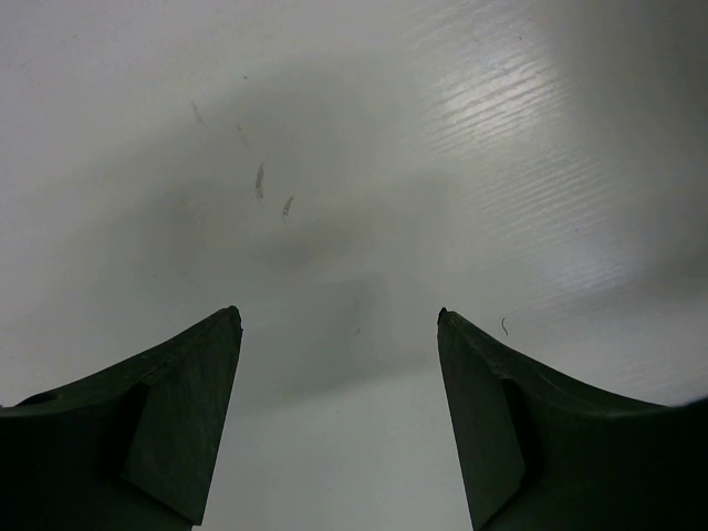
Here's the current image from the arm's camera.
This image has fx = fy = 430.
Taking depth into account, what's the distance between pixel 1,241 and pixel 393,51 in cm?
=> Roughly 21.3 cm.
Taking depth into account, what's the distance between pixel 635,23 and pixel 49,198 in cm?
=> Roughly 26.9 cm.
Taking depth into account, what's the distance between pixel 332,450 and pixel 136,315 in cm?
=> Roughly 12.9 cm.
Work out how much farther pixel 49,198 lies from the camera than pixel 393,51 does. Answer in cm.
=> Roughly 3.0 cm.
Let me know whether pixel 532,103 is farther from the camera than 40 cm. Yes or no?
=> No.
